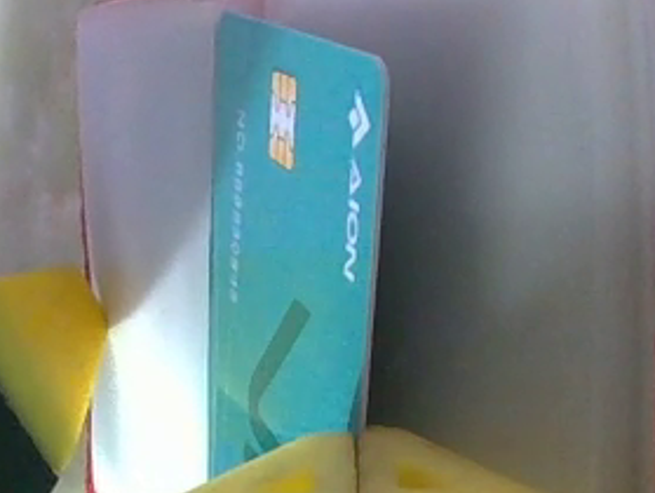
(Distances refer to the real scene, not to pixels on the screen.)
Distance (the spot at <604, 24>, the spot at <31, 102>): 0.19 meters.
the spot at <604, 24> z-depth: 0.08 meters.
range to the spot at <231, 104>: 0.12 meters.
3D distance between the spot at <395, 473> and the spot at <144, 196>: 0.08 meters.
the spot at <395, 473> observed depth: 0.08 meters.
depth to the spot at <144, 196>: 0.15 meters.
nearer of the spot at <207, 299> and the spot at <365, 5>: The spot at <365, 5>.
